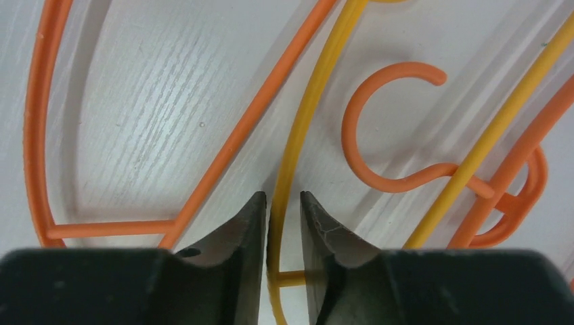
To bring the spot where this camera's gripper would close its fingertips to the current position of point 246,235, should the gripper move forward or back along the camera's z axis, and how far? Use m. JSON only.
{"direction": "back", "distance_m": 0.060}

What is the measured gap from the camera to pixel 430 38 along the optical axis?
142 millimetres

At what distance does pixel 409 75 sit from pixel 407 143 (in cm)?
3.5

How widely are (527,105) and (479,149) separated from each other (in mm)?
39

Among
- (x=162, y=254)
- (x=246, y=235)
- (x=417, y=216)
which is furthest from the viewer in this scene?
(x=417, y=216)

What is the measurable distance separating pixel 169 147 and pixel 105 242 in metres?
0.064

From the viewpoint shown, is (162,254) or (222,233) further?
(222,233)

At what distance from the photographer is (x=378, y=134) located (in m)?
0.151

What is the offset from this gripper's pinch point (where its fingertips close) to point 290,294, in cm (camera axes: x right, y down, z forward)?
(0.4, 6.0, 2.2)

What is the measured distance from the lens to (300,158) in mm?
151

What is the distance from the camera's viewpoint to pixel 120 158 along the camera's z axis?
0.144 meters

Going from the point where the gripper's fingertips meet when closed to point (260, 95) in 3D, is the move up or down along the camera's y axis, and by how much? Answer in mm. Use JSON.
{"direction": "up", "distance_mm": 48}

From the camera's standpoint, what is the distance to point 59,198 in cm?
14.7

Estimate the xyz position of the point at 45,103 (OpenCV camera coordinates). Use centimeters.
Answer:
(-10.1, -2.5, 12.2)

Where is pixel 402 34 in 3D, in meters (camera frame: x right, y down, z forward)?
(0.056, -0.062, 0.140)

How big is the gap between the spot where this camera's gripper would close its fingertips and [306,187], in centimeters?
1.5

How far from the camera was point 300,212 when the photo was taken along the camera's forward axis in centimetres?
15.3

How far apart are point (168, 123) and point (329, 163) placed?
0.083 m

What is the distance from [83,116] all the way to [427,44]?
16.9 centimetres

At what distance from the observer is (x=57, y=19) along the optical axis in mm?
115

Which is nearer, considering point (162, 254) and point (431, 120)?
point (162, 254)

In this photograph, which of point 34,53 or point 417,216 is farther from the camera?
point 417,216

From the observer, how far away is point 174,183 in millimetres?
149

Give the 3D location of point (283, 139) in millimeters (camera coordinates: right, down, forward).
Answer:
(-1, -12, 148)

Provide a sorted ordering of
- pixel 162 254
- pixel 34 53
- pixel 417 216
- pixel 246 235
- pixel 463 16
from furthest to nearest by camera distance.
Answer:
pixel 417 216
pixel 463 16
pixel 34 53
pixel 246 235
pixel 162 254

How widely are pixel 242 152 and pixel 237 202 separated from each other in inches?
1.07

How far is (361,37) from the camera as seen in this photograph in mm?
139
